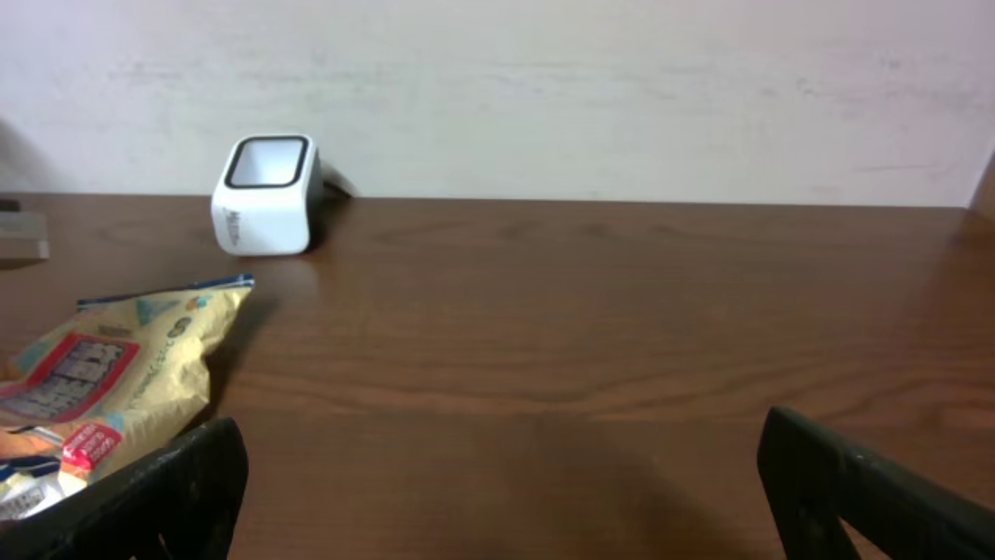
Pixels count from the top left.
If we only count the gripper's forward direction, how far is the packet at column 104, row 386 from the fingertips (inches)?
6.5
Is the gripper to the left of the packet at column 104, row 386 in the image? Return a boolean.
False
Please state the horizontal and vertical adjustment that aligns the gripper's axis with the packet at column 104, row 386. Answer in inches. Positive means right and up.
(-9.0, -4.2)
